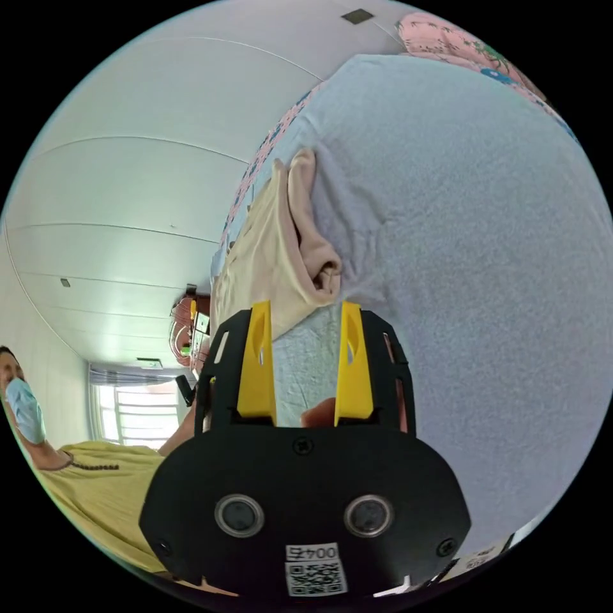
- By what amount is the spot at (288, 397) deeper than the spot at (294, 209)? Give it in centimetres. Tell me briefly.
- About 5.1 cm further away.
- How far into the scene is the spot at (238, 246), counting from the camera? Give it in centimetres. Tell me briefly.
- Close to 44.6 cm.
- From the camera, how far is the spot at (222, 369)? Give it in centimetres. Answer in a sentence.
- That's 7.3 cm.
